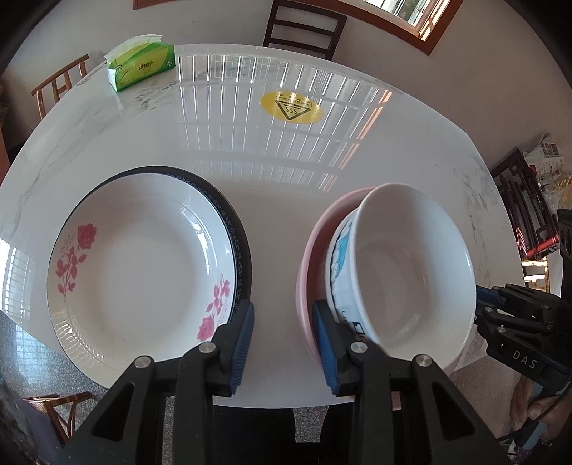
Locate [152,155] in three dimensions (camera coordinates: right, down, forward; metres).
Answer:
(-0.151, -0.107, 0.207)

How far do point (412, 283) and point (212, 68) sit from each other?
47.0 cm

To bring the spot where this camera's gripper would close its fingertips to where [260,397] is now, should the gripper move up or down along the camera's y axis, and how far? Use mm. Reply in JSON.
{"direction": "down", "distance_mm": 86}

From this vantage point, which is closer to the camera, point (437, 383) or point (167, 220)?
point (437, 383)

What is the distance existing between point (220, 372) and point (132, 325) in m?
0.116

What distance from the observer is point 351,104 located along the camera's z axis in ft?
1.084

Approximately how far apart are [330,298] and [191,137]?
0.241 metres

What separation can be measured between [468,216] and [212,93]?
19.43 inches

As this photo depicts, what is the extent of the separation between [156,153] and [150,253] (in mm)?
130

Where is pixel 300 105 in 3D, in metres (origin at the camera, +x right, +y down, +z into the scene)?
(0.029, -0.222, 0.291)

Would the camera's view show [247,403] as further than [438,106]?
No

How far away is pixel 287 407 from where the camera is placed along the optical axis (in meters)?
0.147

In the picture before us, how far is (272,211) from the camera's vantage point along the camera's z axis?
20.9 centimetres

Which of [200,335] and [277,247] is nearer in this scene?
[200,335]

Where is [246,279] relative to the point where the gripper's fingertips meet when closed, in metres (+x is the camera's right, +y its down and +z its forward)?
(-0.025, -0.013, 0.018)

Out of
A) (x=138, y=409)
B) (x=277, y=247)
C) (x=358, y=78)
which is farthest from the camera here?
(x=358, y=78)

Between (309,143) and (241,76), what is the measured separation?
21.1 centimetres

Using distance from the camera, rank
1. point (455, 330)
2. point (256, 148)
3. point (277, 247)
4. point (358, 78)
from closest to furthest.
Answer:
point (455, 330) → point (277, 247) → point (256, 148) → point (358, 78)

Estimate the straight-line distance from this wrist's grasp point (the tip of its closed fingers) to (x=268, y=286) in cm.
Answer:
5.3

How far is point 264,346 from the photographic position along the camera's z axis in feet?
0.535

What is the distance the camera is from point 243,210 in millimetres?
203

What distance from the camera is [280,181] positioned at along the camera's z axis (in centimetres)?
22.4

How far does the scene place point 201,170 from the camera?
0.691ft

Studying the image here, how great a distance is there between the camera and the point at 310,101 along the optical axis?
0.303 metres

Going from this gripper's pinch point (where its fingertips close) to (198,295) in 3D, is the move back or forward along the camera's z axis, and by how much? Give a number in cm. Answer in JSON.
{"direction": "forward", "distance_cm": 2.4}

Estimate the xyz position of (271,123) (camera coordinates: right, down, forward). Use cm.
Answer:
(-1.4, -16.5, 25.9)

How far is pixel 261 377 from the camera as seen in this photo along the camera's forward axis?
6.02 inches
